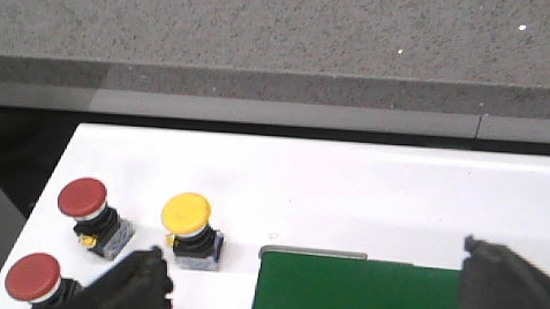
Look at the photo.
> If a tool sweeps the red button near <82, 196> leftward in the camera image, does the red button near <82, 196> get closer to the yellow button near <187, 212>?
no
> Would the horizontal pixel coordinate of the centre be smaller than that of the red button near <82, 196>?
no
